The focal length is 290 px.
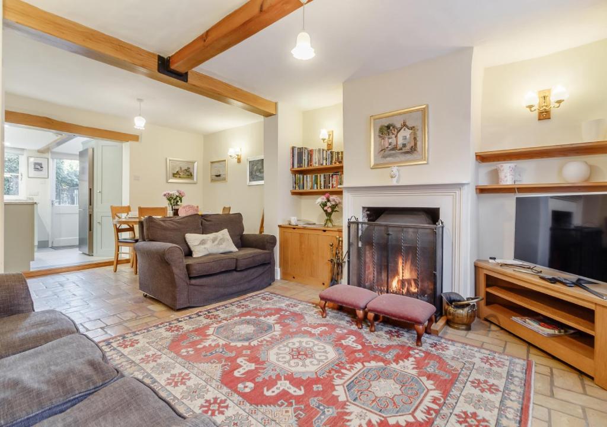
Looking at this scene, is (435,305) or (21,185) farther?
(21,185)

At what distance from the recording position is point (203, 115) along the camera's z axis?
4961 millimetres

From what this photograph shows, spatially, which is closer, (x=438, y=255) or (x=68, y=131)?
(x=438, y=255)

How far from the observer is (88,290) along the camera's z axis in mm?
3566

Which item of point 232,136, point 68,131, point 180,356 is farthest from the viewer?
point 232,136

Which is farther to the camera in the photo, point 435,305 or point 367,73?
point 367,73

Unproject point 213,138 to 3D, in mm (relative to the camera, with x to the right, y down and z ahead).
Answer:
(-1942, -1611, 6145)

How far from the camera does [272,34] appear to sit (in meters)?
2.54

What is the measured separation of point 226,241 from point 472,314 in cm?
270

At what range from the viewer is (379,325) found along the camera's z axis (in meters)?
2.58

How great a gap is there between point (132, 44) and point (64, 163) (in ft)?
21.6

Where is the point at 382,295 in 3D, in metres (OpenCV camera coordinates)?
(0.71, 0.73, 2.57)

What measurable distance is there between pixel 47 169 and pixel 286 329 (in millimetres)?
8000

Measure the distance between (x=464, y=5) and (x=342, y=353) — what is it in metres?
2.71

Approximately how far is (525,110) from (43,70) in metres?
5.25

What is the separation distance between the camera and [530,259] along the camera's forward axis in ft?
8.06

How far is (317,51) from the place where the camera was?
280 cm

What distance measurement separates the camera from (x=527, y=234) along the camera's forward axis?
8.09 ft

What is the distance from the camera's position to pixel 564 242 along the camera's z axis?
218 cm

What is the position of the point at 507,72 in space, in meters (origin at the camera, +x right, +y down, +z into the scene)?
(2.07, -1.43, 2.90)

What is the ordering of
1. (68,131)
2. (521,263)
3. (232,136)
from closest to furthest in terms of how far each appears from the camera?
1. (521,263)
2. (68,131)
3. (232,136)

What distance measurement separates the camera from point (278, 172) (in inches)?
164

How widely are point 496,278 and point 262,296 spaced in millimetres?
2497
